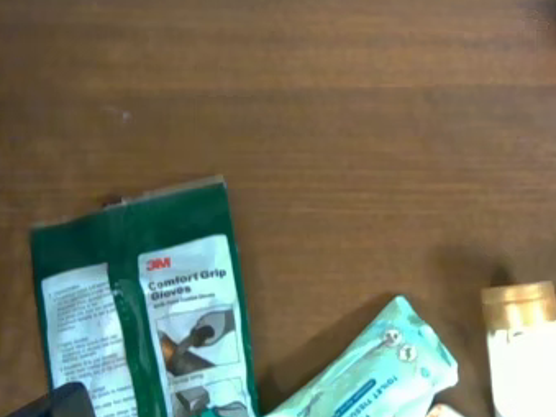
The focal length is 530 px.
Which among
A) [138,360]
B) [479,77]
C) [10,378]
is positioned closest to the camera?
[138,360]

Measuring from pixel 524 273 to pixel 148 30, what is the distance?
1.127ft

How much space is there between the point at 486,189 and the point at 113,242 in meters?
0.268

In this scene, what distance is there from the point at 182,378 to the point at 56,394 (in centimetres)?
26.2

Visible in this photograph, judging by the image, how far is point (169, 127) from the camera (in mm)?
417

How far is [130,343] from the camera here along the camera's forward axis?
35.5 centimetres

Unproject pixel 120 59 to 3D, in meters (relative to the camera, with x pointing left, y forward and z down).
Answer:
(0.119, 0.437, -0.114)

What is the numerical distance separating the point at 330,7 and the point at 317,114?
0.096 m

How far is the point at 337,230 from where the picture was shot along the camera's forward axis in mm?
383

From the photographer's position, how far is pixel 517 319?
312 millimetres

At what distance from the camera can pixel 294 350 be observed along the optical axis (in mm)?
362

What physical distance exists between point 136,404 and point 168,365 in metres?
0.031

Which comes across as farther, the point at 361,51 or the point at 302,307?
the point at 361,51

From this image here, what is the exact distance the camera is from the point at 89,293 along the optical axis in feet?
1.217

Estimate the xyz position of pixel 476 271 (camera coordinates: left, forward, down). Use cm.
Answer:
(-14.2, 36.5, 4.5)

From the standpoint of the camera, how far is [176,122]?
1.371 ft

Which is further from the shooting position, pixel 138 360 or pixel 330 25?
pixel 330 25

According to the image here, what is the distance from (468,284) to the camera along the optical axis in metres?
0.363

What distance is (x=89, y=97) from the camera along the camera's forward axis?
430mm

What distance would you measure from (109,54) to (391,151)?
9.09 inches

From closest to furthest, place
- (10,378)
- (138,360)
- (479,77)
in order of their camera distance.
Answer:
(138,360)
(10,378)
(479,77)

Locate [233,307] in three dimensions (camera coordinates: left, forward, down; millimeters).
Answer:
(27, 353, 65)

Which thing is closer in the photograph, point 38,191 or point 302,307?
point 302,307
